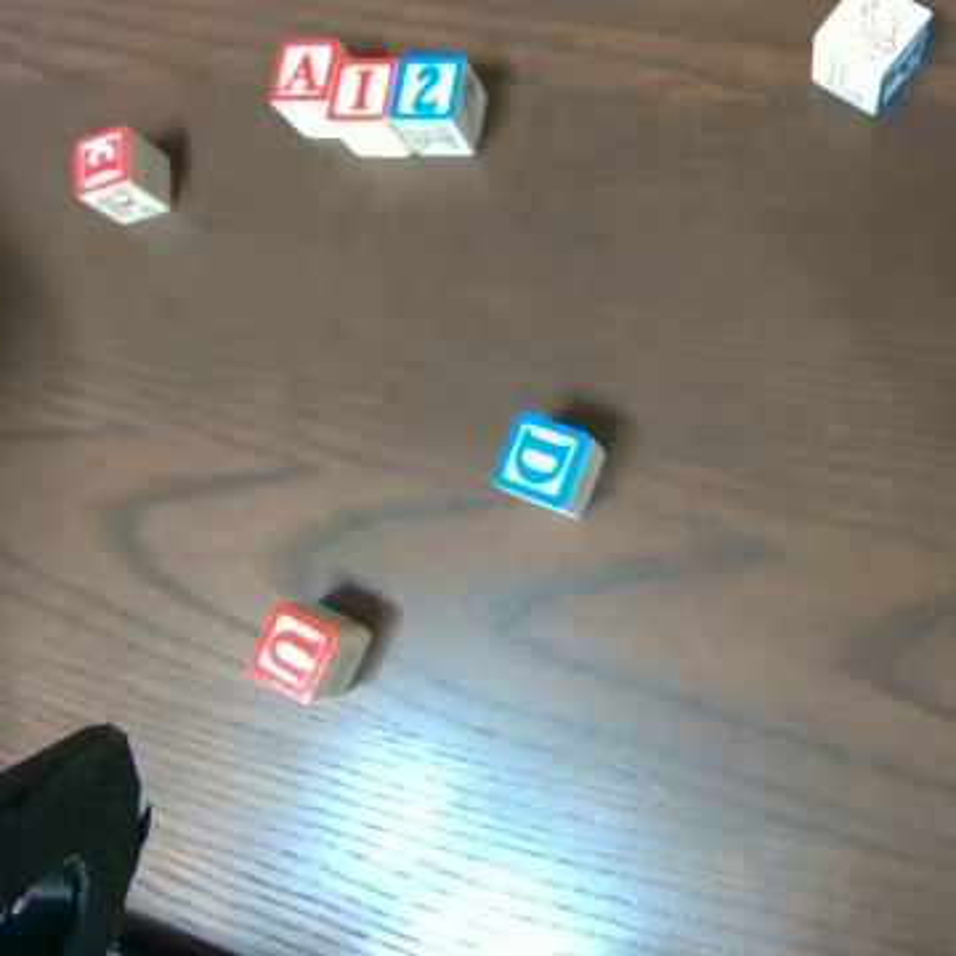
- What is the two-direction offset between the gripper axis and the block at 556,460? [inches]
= right by 0.1, down by 2.2
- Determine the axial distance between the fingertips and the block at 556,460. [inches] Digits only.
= 8.6
